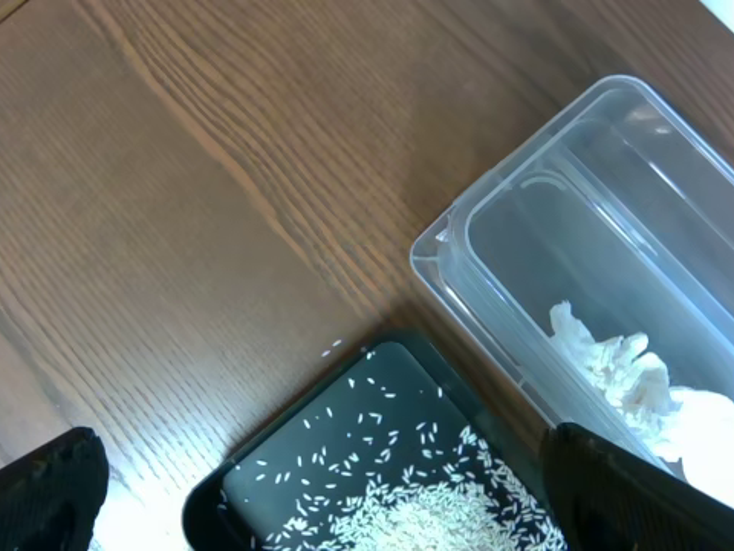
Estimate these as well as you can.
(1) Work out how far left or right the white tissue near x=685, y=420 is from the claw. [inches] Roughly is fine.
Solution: From here, 9 in right.
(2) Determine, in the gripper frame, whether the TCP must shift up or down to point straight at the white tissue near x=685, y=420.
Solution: Move down.
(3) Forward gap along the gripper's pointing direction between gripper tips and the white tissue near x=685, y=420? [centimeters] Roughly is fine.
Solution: 16 cm or so.
